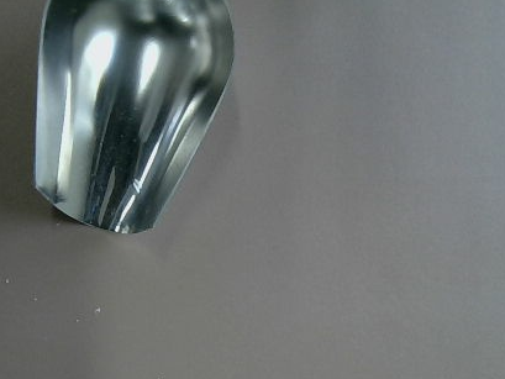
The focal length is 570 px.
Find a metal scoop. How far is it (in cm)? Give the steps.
Pixel: (130, 99)
Edge pixels: (35, 99), (217, 107)
Apparent size = √((217 - 35)² + (107 - 99)²) = 182 px
Physical size ≈ 9.3 cm
Distance from the camera = focal length · physical size / apparent size = 570 · 9.3 / 182 = 29.1 cm
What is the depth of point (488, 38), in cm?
33.8
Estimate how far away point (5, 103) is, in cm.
32.1
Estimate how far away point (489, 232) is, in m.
0.345
